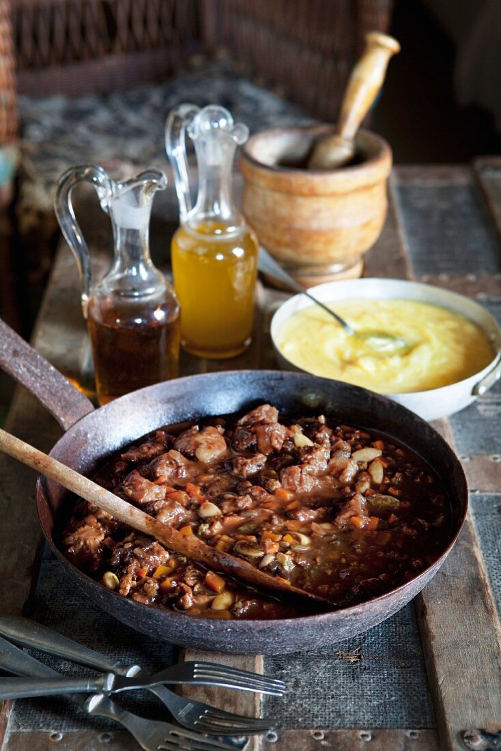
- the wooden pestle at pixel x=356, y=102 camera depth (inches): 42.6
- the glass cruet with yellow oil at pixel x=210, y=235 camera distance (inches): 38.7
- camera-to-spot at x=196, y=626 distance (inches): 28.4
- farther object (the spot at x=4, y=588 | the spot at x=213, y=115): spot at x=213, y=115
